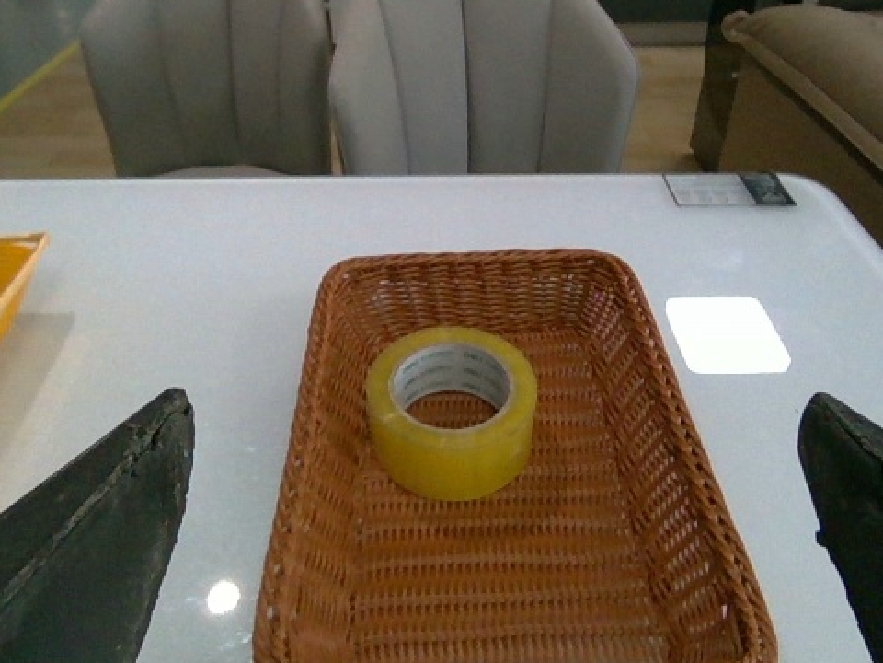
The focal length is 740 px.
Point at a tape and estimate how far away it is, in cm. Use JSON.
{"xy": [442, 465], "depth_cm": 44.3}
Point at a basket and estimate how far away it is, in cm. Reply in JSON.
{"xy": [606, 566], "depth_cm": 43.0}
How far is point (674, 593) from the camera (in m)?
0.40
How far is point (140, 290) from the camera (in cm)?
68.0
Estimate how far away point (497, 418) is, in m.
0.46
